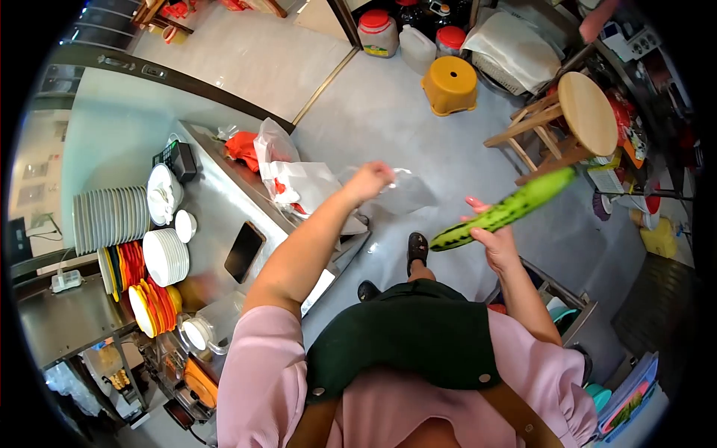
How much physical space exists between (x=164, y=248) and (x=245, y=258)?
30.0cm

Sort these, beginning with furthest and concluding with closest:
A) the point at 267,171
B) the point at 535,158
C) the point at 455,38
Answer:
the point at 535,158
the point at 455,38
the point at 267,171

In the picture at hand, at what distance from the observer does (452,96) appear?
944 mm

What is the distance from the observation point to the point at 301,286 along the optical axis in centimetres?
32.4

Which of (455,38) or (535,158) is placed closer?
(455,38)

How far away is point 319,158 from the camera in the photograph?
1294 millimetres

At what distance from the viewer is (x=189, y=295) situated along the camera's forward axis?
25.67 inches

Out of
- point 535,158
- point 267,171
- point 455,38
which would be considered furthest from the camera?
point 535,158

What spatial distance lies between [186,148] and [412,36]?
1086mm

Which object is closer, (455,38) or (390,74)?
(455,38)

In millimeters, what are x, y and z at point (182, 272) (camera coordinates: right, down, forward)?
(-575, 142, 564)

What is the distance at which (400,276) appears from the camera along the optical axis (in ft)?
4.159

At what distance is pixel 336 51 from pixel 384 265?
137.6 cm

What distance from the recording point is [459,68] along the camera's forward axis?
82.6 centimetres

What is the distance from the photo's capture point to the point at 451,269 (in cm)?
119.3

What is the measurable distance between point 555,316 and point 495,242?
0.615 meters

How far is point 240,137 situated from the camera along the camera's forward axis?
0.690 m

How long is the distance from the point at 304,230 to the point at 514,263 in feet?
1.140

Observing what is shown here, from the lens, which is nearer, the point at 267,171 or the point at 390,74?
the point at 267,171

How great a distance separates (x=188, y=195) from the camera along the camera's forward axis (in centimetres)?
58.8

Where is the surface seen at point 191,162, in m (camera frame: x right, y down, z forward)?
(-0.521, -0.201, 0.542)

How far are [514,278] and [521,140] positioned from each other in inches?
45.23

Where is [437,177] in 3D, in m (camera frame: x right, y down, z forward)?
(0.411, -0.275, 1.177)
